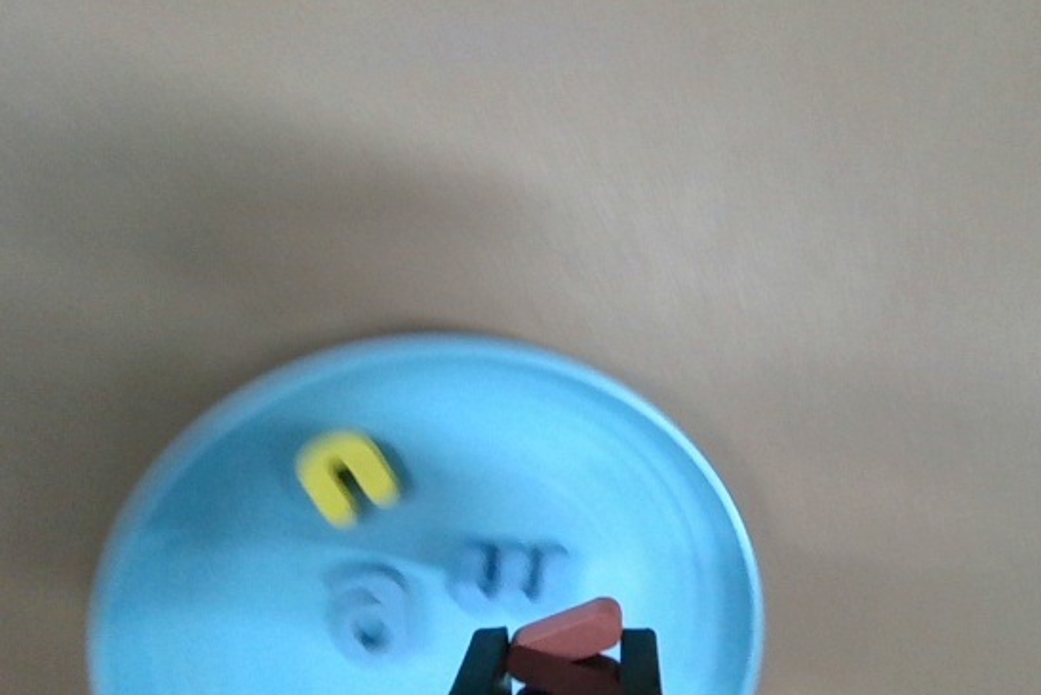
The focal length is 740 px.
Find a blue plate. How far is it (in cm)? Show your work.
Position in the image: (252, 621)
Endpoints: (95, 593), (734, 508)
Apparent span = √((734 - 95)² + (593 - 508)²) = 645 px
Real span ≈ 18.1 cm
Distance = focal length · real span / apparent span = 740 · 18.1 / 645 = 20.8 cm
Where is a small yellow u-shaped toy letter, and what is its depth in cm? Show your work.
Position in the image: (339, 459)
Endpoints: (308, 496), (381, 455)
Apparent span = √((381 - 308)² + (496 - 455)²) = 84 px
Real span ≈ 2.4 cm
Distance = focal length · real span / apparent span = 740 · 2.4 / 84 = 21.1 cm
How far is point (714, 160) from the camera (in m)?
0.229
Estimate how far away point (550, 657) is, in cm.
14.5
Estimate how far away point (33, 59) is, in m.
0.192
